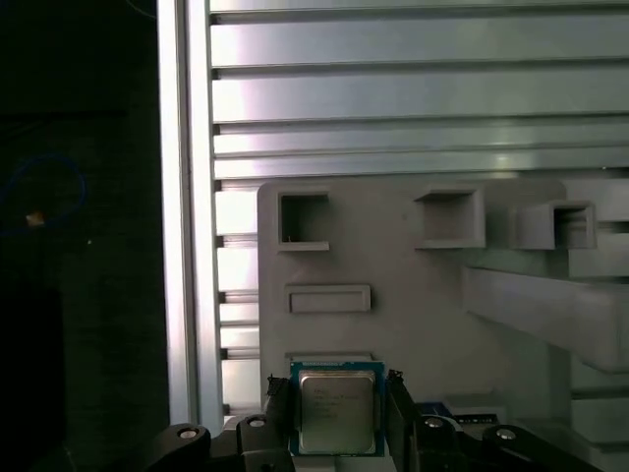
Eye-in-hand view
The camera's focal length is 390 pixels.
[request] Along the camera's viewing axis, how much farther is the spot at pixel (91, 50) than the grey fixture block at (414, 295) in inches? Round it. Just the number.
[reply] 34
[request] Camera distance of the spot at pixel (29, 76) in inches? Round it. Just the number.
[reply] 44
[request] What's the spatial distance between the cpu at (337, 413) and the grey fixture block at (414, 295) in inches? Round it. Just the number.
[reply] 6
